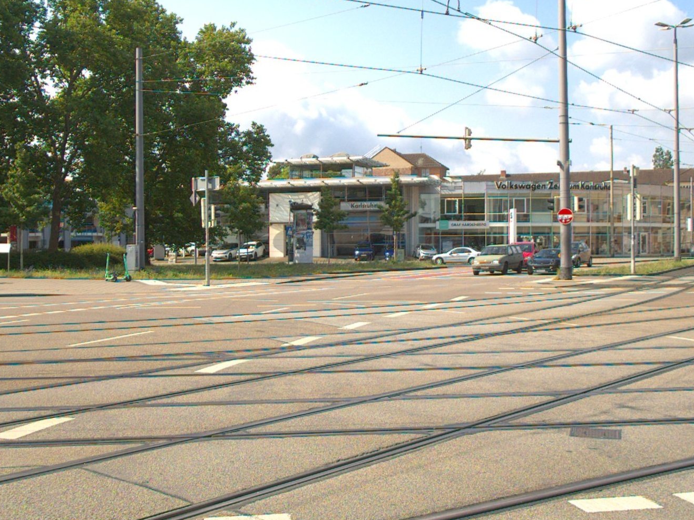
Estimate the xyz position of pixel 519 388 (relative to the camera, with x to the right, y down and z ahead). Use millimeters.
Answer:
(1813, 1295, 9129)

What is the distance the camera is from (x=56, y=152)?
54.3 metres

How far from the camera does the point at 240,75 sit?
62.1 metres

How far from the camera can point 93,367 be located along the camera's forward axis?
1089 cm

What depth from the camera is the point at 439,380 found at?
9640 mm

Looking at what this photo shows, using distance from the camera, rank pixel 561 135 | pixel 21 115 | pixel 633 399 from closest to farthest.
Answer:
1. pixel 633 399
2. pixel 561 135
3. pixel 21 115

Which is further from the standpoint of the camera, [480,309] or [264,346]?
[480,309]

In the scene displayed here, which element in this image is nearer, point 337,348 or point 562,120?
point 337,348

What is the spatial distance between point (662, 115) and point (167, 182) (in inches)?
1355

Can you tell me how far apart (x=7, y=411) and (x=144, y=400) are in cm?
130

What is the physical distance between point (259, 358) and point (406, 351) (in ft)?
6.92

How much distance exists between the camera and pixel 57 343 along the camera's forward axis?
13.7 meters

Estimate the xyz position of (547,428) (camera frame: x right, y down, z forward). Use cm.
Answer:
(163, 131, 706)

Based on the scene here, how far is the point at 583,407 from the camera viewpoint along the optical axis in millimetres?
8115

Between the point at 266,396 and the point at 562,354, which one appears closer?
the point at 266,396

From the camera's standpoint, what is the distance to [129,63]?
5064 cm

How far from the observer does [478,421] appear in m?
7.41

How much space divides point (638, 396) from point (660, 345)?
15.1 feet

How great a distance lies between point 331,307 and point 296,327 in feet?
17.9

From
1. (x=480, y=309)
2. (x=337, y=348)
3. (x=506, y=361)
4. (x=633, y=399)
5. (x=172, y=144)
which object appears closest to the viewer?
(x=633, y=399)

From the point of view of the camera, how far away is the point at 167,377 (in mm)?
9912

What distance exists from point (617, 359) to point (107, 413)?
6.73 metres

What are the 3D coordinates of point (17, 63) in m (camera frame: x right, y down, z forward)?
(-17.83, -10.16, 44.89)
